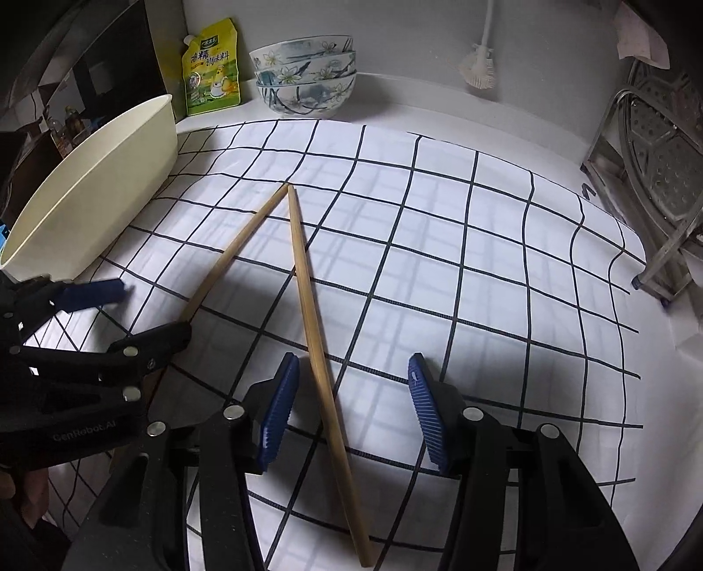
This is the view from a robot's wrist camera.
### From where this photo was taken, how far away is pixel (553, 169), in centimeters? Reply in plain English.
From where the picture was taken, pixel (553, 169) is about 23.5cm away.

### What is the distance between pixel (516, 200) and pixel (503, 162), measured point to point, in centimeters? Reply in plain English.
distance from pixel (516, 200) to pixel (503, 162) is roughly 3.1cm

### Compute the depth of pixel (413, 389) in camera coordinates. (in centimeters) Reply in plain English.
The distance from the camera to pixel (413, 389) is 11.0cm.

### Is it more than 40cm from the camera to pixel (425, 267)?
No.

